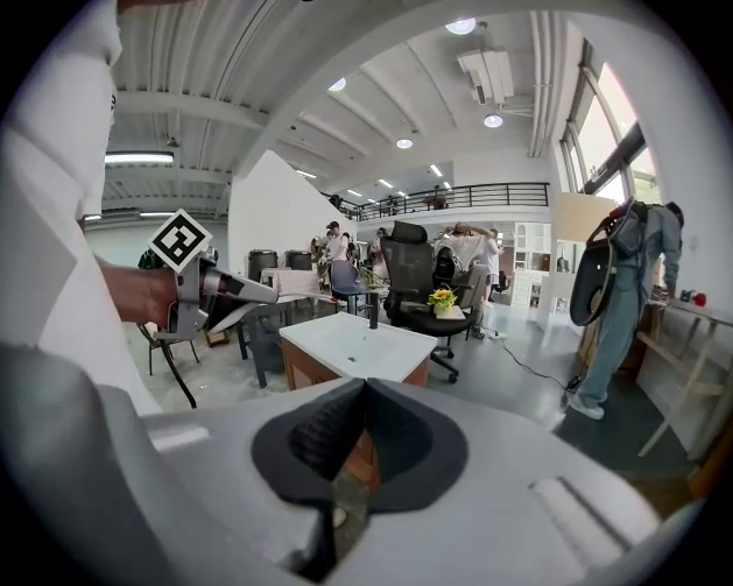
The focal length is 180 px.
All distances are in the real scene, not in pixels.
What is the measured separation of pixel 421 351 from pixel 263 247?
144.32 inches

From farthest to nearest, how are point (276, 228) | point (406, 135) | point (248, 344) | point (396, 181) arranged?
point (396, 181) > point (406, 135) > point (276, 228) > point (248, 344)

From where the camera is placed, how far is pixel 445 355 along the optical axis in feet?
4.736

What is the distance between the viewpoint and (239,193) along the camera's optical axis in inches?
98.07

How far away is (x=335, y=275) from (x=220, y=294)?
2.182 meters

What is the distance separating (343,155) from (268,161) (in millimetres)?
4533

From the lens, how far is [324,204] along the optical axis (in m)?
4.705

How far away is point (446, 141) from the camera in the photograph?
4830mm

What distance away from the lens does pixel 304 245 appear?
4219mm

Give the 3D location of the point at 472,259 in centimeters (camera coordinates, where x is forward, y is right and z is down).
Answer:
(147.6, 98.4, -31.2)

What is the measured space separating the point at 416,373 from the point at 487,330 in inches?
74.77

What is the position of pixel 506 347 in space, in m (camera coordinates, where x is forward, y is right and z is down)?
(1.527, 1.468, 0.581)

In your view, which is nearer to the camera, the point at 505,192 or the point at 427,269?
the point at 427,269

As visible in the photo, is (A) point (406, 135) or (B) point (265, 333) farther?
(A) point (406, 135)

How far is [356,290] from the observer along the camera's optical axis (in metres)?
2.297

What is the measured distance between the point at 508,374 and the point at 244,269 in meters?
3.928

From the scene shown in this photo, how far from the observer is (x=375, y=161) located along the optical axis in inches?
250.38

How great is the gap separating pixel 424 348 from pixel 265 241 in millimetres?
3702

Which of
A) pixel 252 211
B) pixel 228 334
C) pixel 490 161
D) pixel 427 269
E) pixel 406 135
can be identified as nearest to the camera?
pixel 427 269

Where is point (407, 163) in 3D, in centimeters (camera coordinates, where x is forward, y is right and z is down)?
(580.2, 157.6, -499.7)

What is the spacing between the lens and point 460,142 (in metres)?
4.602

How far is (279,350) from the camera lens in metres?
1.765

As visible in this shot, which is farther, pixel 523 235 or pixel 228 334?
pixel 523 235
